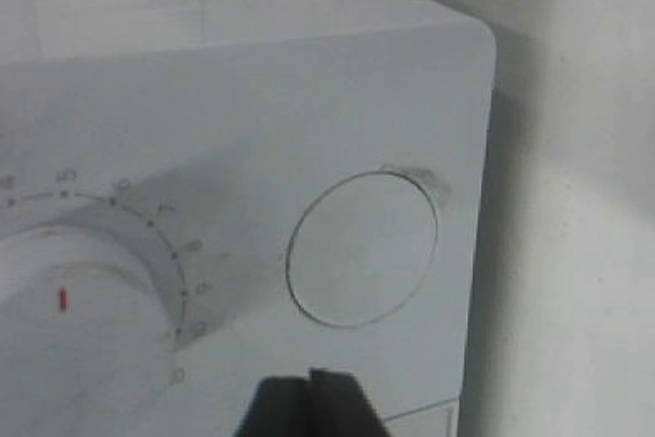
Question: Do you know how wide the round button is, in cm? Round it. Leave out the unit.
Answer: 4

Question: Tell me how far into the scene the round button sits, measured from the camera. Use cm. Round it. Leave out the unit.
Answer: 17

